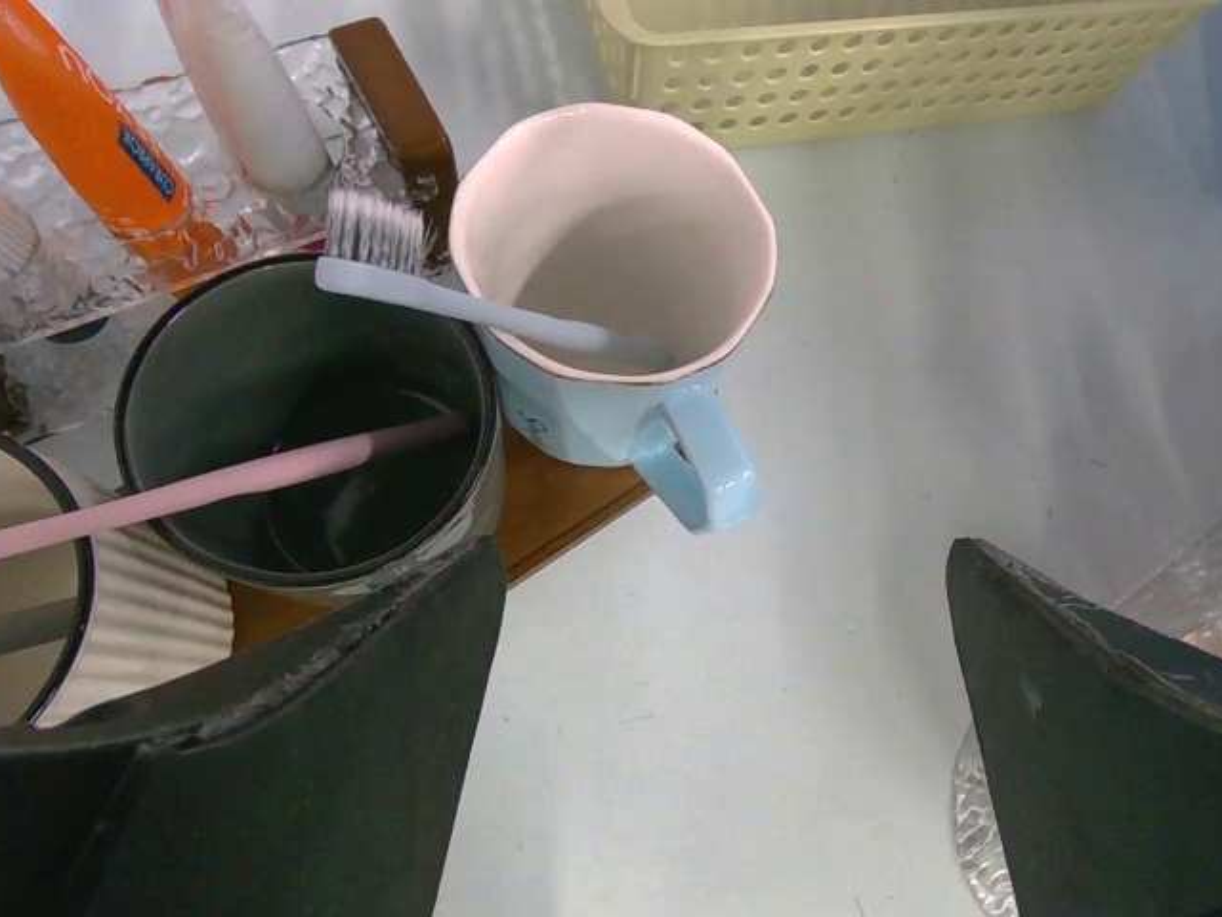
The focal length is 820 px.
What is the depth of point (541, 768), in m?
0.299
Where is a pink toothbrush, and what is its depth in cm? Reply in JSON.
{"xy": [300, 467], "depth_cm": 22.3}
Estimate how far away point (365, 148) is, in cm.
28.5
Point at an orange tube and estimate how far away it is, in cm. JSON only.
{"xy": [115, 167], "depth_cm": 23.5}
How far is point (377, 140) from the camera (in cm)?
28.6
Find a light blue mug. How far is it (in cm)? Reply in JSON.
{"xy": [610, 218], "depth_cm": 25.3}
